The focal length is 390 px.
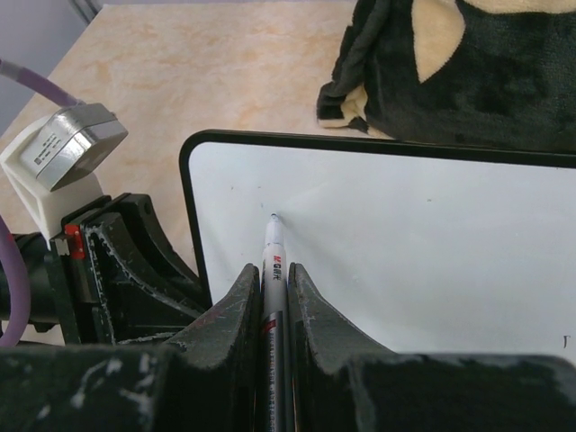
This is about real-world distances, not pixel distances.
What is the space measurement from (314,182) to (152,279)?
11.8cm

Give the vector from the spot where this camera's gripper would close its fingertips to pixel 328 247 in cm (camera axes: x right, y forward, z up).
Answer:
(2.4, 4.5, 0.6)

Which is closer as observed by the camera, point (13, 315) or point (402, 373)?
point (402, 373)

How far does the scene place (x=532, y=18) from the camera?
230mm

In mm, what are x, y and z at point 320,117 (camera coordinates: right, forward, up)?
(35, 421, 106)

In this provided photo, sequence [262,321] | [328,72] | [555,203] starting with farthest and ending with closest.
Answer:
[328,72]
[555,203]
[262,321]

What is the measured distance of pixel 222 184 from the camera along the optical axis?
7.91 inches

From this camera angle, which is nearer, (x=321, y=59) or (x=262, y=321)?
(x=262, y=321)

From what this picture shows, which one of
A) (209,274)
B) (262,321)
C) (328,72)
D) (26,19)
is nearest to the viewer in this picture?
(262,321)

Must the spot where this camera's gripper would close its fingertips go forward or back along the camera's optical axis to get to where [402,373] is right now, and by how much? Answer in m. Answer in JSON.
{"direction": "back", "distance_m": 0.116}

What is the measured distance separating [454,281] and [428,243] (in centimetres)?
2.2

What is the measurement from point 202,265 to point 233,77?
0.346m

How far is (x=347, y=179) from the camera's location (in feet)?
0.566

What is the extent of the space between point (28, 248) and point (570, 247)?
0.911 feet

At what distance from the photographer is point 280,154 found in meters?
0.180

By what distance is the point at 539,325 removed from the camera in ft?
0.559

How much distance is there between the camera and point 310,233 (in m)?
0.193

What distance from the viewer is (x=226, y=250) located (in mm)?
220

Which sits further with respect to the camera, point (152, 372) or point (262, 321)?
point (262, 321)

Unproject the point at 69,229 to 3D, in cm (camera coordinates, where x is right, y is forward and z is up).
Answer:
(-11.7, 20.8, -0.7)

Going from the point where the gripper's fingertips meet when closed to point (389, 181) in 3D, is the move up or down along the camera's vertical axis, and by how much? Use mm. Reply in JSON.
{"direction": "up", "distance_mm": 36}

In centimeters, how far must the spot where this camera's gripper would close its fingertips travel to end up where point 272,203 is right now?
5.4

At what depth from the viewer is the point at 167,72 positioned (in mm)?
543

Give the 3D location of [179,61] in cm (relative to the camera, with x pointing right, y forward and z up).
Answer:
(-15.3, 55.0, 21.8)

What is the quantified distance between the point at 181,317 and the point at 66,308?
0.064m

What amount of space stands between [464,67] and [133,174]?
14.32 inches

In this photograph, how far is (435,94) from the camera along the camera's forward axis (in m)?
0.309
